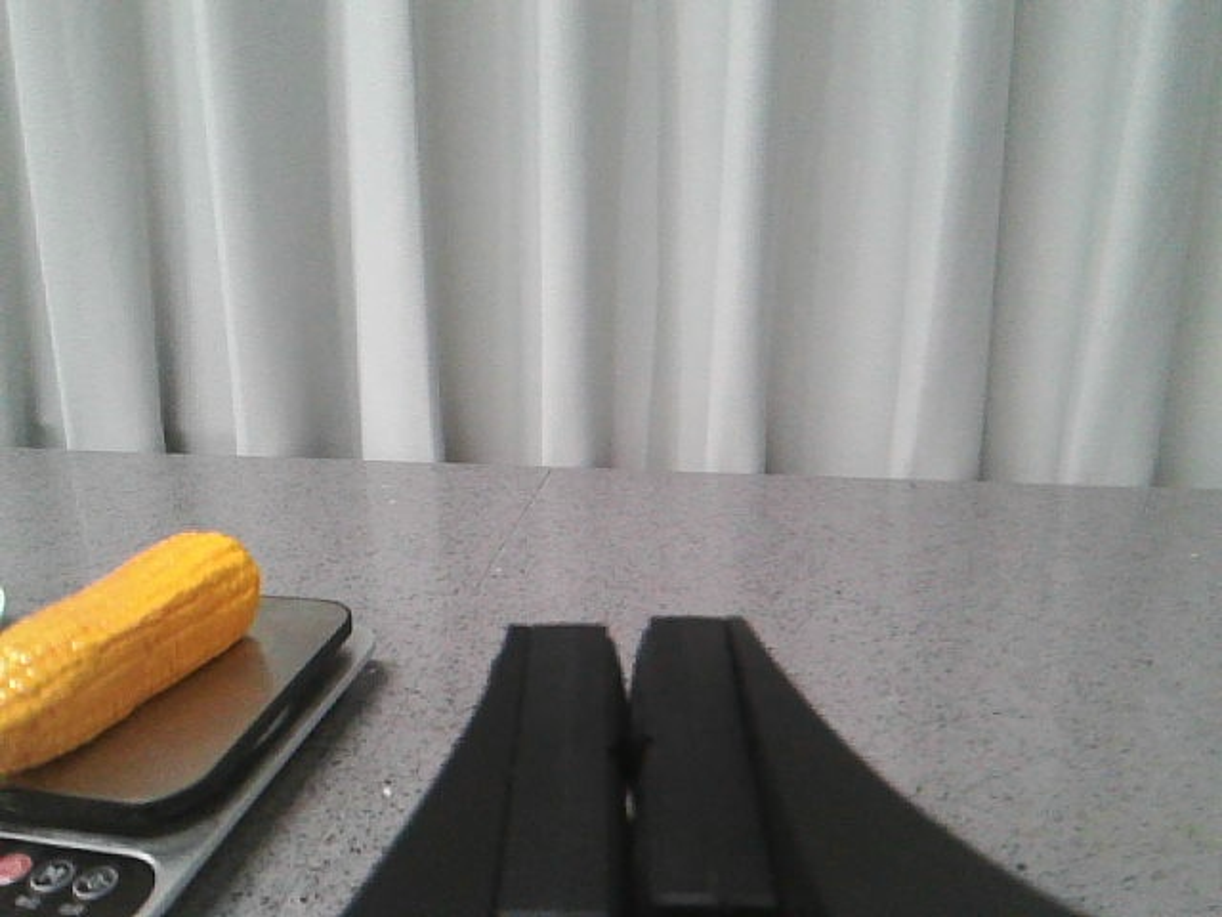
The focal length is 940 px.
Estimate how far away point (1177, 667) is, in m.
0.44
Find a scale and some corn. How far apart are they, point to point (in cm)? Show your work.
Scale: pixel (107, 830), depth ≈ 29.8 cm
Corn: pixel (111, 644), depth ≈ 32.2 cm
Difference across the image ≈ 5.4 cm
Depth difference = 32.2 − 29.8 = 2.4 cm
Total distance = √(difference across the image² + depth difference²) = √(5.4² + 2.4²) = 5.9 cm
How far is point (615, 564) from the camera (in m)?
0.56
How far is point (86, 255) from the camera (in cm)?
74.7
